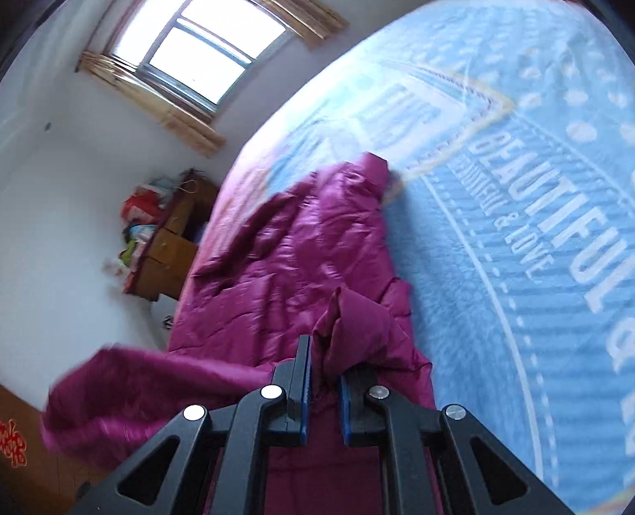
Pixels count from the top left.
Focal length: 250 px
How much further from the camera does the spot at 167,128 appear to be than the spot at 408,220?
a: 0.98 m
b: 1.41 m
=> b
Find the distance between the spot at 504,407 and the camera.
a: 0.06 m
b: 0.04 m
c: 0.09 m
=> c
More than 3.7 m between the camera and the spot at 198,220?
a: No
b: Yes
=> a
